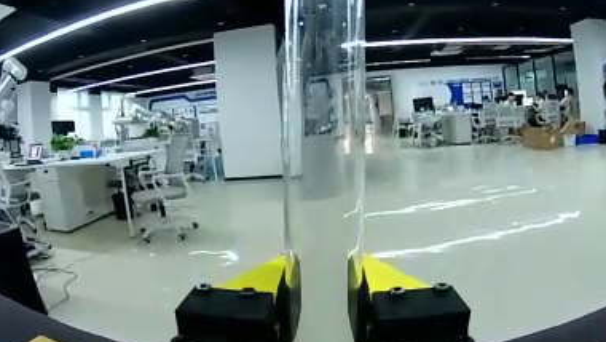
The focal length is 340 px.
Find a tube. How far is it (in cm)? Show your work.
Position in the image: (324, 2)
Endpoints: (284, 177), (362, 177)
Span in pixels = 362 - 284 = 78 px
Real span ≈ 2.1 cm
Depth = focal length * real span / span in pixels = 340 * 2.1 / 78 = 9.2 cm
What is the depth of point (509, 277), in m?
1.66
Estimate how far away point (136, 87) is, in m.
5.42
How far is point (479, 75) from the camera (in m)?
5.56
